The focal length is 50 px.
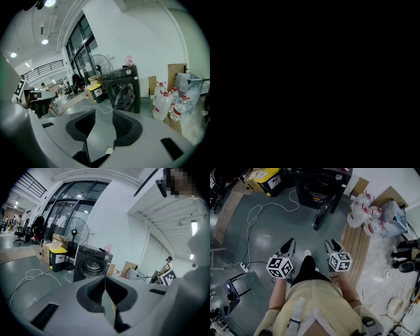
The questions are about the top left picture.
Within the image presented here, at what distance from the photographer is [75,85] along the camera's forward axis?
3427mm

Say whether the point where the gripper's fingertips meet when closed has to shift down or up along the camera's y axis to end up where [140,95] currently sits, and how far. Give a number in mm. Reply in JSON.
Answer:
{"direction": "down", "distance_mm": 105}

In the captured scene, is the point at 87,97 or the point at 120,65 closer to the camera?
the point at 120,65

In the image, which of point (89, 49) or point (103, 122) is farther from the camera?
point (89, 49)

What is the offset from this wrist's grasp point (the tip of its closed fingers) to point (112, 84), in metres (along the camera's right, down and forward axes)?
(0.157, -0.073, 0.718)

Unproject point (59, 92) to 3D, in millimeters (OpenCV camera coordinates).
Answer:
(-4826, 748, 4187)

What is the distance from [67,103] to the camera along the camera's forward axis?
2263 millimetres

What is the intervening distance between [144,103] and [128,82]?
29.29 inches

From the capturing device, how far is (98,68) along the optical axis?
1475 mm

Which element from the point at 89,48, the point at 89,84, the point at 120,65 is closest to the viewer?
the point at 120,65

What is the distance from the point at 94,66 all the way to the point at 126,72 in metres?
2.030

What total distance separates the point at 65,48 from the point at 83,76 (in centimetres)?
346.6

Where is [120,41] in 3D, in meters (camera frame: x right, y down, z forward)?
(0.415, -1.168, 1.008)

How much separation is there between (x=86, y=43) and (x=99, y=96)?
2.552m

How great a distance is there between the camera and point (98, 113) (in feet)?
3.700

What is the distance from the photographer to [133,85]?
617 millimetres

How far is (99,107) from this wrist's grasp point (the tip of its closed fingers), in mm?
1342

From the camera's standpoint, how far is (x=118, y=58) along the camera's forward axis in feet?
4.101

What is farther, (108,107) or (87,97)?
(87,97)

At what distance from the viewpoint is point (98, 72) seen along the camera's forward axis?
2264 mm

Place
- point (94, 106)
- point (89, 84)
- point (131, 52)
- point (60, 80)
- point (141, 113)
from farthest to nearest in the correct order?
1. point (60, 80)
2. point (89, 84)
3. point (94, 106)
4. point (131, 52)
5. point (141, 113)

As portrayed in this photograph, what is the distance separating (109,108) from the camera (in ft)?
3.864

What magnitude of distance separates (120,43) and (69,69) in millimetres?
4360

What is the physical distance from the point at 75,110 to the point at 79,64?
112.46 inches

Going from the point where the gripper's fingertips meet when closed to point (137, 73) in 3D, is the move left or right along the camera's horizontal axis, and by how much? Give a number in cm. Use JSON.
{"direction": "right", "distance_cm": 42.3}

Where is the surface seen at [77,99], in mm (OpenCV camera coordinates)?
(-1415, 751, 2383)

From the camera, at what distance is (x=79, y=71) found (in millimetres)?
3359
